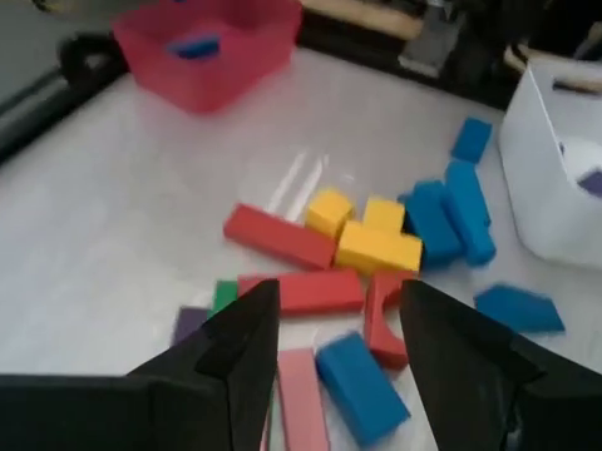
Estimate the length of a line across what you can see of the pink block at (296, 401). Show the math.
True size: about 2.5 cm
Edge pixels: (281, 403), (321, 398)
Apparent size = sqrt((321 - 281)^2 + (403 - 398)^2) = 40 px
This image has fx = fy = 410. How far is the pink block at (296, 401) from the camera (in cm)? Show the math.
Distance = focal length * true size / apparent size = 410 * 2.5 / 40 = 25.6 cm
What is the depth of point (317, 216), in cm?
32.2
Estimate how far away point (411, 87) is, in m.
0.492
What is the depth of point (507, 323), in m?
0.291
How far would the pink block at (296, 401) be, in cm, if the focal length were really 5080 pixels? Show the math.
Distance = focal length * true size / apparent size = 5080 * 2.5 / 40 = 317.5 cm
